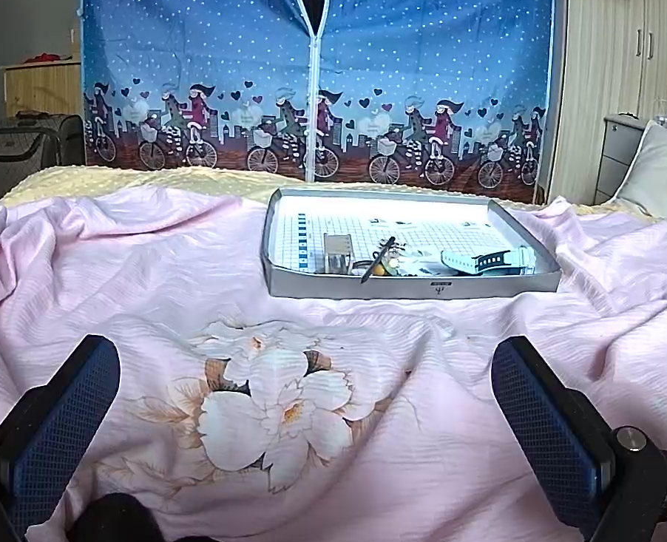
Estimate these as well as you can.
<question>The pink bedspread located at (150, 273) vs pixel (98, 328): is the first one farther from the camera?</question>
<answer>Yes</answer>
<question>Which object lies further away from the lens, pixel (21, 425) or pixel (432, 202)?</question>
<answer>Looks like pixel (432, 202).</answer>
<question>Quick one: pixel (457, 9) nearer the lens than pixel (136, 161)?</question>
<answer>Yes</answer>
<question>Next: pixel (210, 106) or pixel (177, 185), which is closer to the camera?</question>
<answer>It's pixel (177, 185).</answer>
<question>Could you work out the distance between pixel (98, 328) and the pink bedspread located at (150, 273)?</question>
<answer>My estimate is 5.6 inches.</answer>
